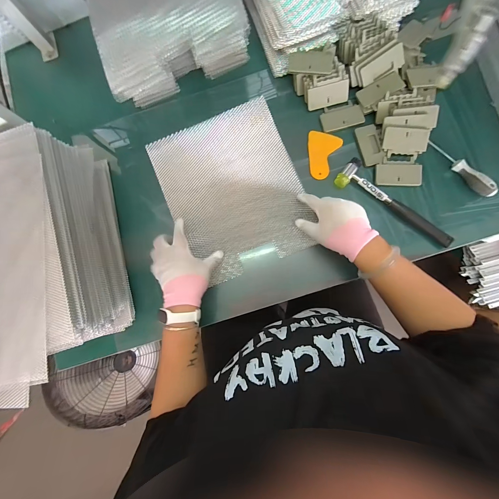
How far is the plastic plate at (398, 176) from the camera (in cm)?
49.2
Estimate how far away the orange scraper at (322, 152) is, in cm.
51.9
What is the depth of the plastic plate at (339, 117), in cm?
52.1
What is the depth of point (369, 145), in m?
0.505
